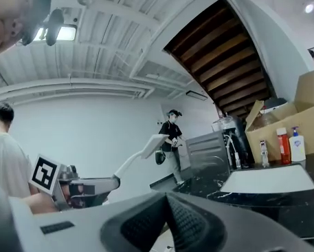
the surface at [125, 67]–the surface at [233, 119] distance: 2.31 m.
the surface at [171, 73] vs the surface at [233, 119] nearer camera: The surface at [233, 119].
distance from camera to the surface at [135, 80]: 2.28 m.
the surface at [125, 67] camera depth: 2.03 m.
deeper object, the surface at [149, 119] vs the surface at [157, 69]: The surface at [149, 119].
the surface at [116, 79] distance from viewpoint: 2.28 m.
